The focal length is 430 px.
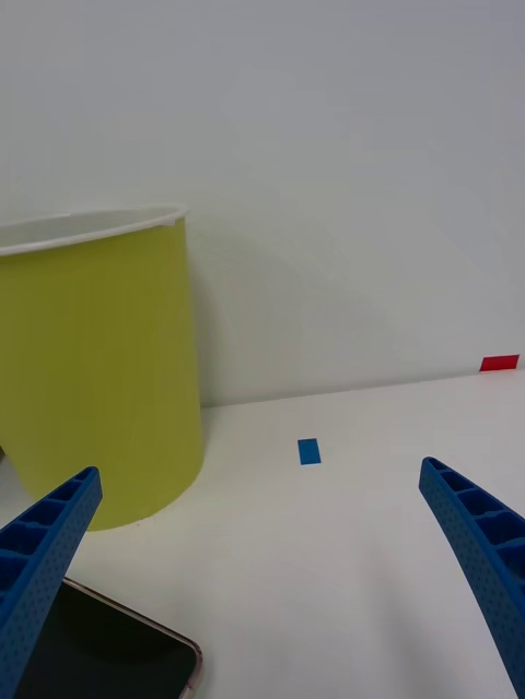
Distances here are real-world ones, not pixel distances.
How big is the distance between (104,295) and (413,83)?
33.0cm

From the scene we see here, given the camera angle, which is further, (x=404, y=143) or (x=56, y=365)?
(x=404, y=143)

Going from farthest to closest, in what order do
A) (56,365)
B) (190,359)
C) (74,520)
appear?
(190,359)
(56,365)
(74,520)

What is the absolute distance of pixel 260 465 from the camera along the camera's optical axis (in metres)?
0.40

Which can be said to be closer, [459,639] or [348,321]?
[459,639]

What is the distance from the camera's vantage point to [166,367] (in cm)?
32.5

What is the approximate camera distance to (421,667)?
0.756 feet

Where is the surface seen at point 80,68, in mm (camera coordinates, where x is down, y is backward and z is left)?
(-239, -358, 152)

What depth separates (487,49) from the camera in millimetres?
372

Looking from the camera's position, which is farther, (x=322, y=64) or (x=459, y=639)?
(x=322, y=64)

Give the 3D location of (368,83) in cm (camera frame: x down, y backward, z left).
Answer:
(-23.7, -37.7, -9.5)

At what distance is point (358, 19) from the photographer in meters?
0.36

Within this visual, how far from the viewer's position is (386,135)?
39.6 cm

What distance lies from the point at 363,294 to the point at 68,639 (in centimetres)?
38.4

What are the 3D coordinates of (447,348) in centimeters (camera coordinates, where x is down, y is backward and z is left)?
(-0.2, -49.8, -21.8)

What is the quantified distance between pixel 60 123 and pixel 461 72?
1.174 feet

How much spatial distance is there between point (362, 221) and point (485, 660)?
35.9cm

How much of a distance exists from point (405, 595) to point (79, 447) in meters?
0.24

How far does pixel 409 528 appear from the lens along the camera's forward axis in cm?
31.5

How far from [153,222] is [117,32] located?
0.20 m

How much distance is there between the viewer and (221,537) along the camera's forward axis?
326 millimetres

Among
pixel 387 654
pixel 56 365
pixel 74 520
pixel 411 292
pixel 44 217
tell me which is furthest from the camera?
pixel 411 292

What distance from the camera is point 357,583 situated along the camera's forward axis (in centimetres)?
27.9
